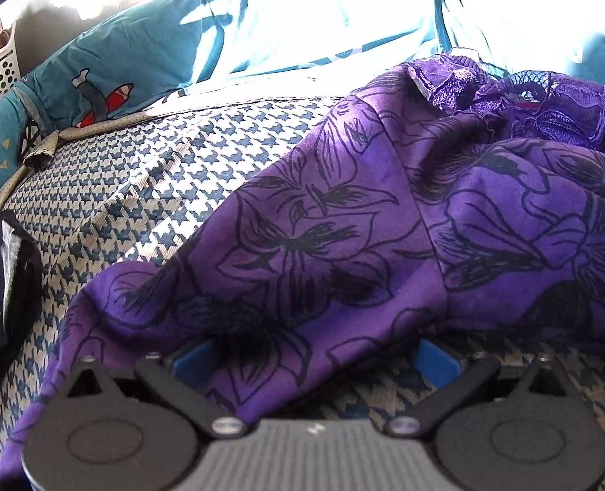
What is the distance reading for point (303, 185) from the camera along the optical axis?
0.182 metres

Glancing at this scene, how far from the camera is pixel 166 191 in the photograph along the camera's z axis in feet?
0.779

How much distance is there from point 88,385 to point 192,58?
15.40 inches

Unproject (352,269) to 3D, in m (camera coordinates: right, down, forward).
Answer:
(0.024, 0.011, 0.142)

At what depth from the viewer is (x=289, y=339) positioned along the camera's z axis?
5.33 inches

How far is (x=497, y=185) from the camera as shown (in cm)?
13.5

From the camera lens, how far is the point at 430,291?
0.134m

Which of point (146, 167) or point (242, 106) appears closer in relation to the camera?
point (146, 167)

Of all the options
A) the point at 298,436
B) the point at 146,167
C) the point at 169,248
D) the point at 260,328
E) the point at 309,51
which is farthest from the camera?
the point at 309,51

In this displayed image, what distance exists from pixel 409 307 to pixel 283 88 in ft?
0.902

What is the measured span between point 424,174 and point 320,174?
0.067 m

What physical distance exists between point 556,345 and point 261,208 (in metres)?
0.189

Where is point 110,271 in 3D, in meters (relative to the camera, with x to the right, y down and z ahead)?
(-0.111, 0.013, 0.148)

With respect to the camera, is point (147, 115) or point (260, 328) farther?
point (147, 115)

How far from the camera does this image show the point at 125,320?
0.134 meters

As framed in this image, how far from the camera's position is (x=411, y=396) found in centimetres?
12.6

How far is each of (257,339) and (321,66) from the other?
0.306m

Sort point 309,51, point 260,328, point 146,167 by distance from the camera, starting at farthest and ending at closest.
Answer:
point 309,51 > point 146,167 > point 260,328

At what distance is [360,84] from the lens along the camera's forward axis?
0.291 meters

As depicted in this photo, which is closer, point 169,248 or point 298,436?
point 298,436

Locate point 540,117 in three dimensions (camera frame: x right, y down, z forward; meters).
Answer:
(0.221, -0.127, 0.196)

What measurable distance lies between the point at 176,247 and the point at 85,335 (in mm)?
89

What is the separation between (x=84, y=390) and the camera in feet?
0.219
